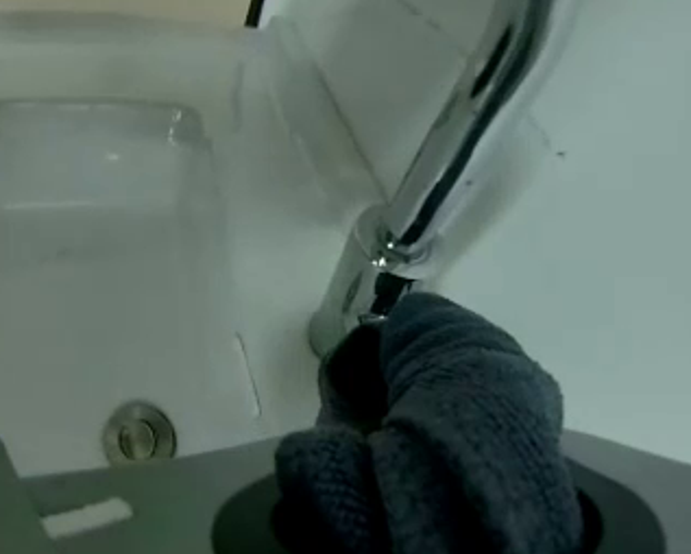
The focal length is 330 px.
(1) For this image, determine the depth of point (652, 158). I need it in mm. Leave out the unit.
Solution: 89
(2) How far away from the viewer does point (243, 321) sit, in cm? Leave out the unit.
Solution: 25.1
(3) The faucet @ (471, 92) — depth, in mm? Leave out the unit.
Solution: 83
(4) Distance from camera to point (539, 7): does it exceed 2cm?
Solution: Yes
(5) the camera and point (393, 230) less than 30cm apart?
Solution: Yes
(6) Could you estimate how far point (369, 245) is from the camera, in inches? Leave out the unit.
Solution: 5.7
